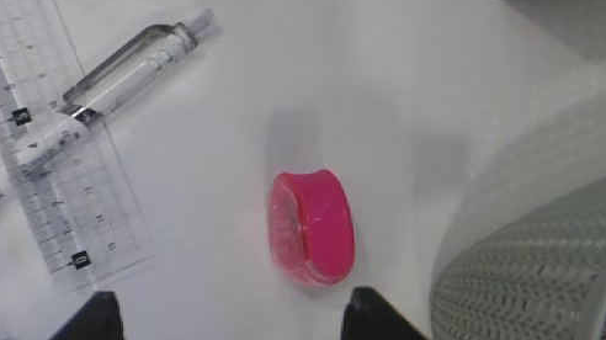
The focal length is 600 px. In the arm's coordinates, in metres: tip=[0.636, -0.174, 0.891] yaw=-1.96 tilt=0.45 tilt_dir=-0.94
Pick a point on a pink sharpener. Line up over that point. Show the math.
Pink sharpener: pixel (309, 216)
Spot straight below the gripper: (159, 238)
Error right in the picture ≈ 0.044 m
Error up in the picture ≈ 0.009 m
Picture right, in the arm's axes = (cos(yaw), sin(yaw)) = (cos(-1.96), sin(-1.96)) = (-0.379, -0.925)
Picture up, in the arm's axes = (-sin(yaw), cos(yaw)) = (0.925, -0.379)
Move = error right · picture right + error up · picture up = 0.044 · (-0.379, -0.925) + 0.009 · (0.925, -0.379) = (-0.008, -0.044) m
New position = tip + move = (0.636, -0.174) + (-0.008, -0.044) = (0.628, -0.218) m
Length of the move = √((-0.008)² + (-0.044)²) = 0.045 m
Lined up before the move (within 0.02 m)? 0.045 ≥ 0.02, so no
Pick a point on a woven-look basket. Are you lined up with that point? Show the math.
Woven-look basket: pixel (520, 304)
Spot straight below the gripper: (159, 238)
Error right in the picture ≈ 0.097 m
Error up in the picture ≈ -0.015 m
Picture right, in the arm's axes = (cos(yaw), sin(yaw)) = (cos(-1.96), sin(-1.96)) = (-0.379, -0.925)
Picture up, in the arm's axes = (-sin(yaw), cos(yaw)) = (0.925, -0.379)
Move = error right · picture right + error up · picture up = 0.097 · (-0.379, -0.925) + (-0.015) · (0.925, -0.379) = (-0.051, -0.084) m
New position = tip + move = (0.636, -0.174) + (-0.051, -0.084) = (0.585, -0.258) m
Length of the move = √((-0.051)² + (-0.084)²) = 0.098 m
Lined up (within 0.02 m)? 0.098 ≥ 0.02, so no
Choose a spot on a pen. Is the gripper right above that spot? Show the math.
Pen: pixel (109, 86)
Spot straight below the gripper: (159, 238)
Error right in the picture ≈ -0.017 m
Error up in the picture ≈ 0.052 m
Picture right, in the arm's axes = (cos(yaw), sin(yaw)) = (cos(-1.96), sin(-1.96)) = (-0.379, -0.925)
Picture up, in the arm's axes = (-sin(yaw), cos(yaw)) = (0.925, -0.379)
Move = error right · picture right + error up · picture up = -0.017 · (-0.379, -0.925) + 0.052 · (0.925, -0.379) = (0.055, -0.004) m
New position = tip + move = (0.636, -0.174) + (0.055, -0.004) = (0.691, -0.178) m
Length of the move = √(0.055² + (-0.004)²) = 0.055 m
Lined up (within 0.02 m)? 0.055 ≥ 0.02, so no
